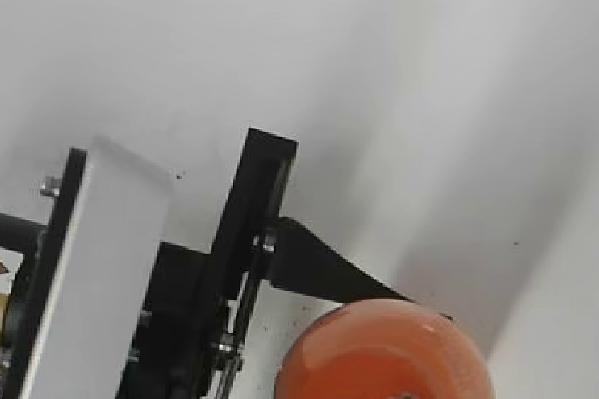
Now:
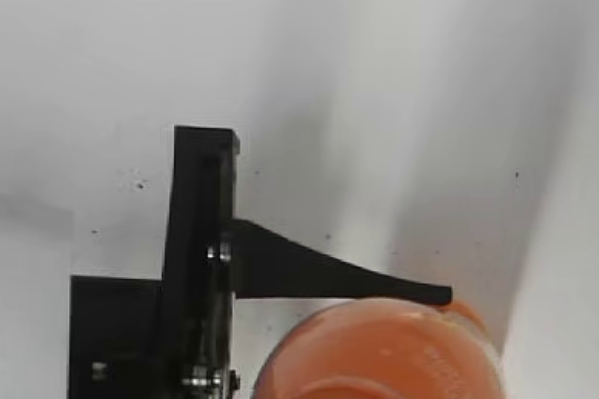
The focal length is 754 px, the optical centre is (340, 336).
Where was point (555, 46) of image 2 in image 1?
[572, 140]
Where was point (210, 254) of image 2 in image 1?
[254, 242]
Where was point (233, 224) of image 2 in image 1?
[279, 221]
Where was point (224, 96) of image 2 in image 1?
[274, 113]
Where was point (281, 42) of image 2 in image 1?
[336, 79]
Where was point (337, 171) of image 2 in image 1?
[361, 203]
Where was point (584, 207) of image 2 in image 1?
[570, 282]
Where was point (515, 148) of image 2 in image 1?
[520, 218]
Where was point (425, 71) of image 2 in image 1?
[457, 134]
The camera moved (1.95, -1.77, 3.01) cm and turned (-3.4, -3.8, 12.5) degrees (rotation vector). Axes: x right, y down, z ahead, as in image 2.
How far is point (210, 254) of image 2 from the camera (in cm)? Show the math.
In image 1: (254, 242)
Lens distortion: small
Corrected for the turn = (254, 242) rotated by (3.4, 3.8, -12.5) degrees = (280, 213)
Shift in x = 280 − 210 = 70 px
Pixels from centre = 280 − 340 = -60 px
Depth = (focal length × move right − pixels from centre × move ahead) ÷ shift = (754 × 1.95 − (-60) × 3.01) ÷ 70 = (1470.3 − (-180.6)) ÷ 70 = 1650.9 ÷ 70 = 23.6 cm
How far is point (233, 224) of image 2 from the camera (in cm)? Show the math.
In image 1: (279, 221)
Lens distortion: small
Corrected for the turn = (279, 221) rotated by (3.4, 3.8, -12.5) degrees = (300, 186)
Shift in x = 300 − 233 = 67 px
Pixels from centre = 300 − 340 = -40 px
Depth = (focal length × move right − pixels from centre × move ahead) ÷ shift = (754 × 1.95 − (-40) × 3.01) ÷ 67 = (1470.3 − (-120.4)) ÷ 67 = 1590.7 ÷ 67 = 23.7 cm
